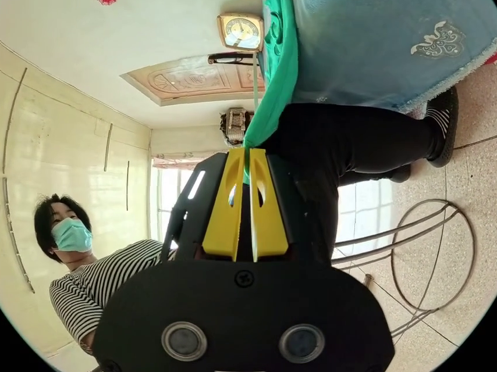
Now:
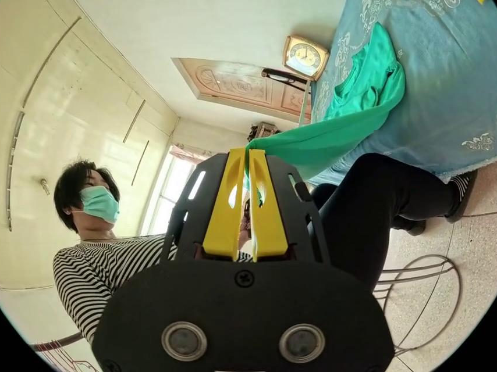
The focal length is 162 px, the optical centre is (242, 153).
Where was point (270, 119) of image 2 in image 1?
[236, 103]
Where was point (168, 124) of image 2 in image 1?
[143, 139]
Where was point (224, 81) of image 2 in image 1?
[178, 80]
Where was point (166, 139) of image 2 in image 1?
[145, 154]
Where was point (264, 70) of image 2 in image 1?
[209, 57]
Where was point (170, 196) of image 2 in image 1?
[167, 208]
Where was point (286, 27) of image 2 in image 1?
[213, 8]
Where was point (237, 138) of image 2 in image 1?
[213, 131]
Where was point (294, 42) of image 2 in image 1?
[226, 20]
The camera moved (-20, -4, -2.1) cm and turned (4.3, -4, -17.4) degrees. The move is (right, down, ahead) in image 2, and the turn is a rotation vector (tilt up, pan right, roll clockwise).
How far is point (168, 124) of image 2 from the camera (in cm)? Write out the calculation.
In image 1: (143, 139)
Lens distortion: too large to triangulate
Depth ≈ 429.2 cm
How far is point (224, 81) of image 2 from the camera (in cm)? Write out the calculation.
In image 1: (178, 80)
Lens distortion: too large to triangulate
Depth ≈ 254.7 cm
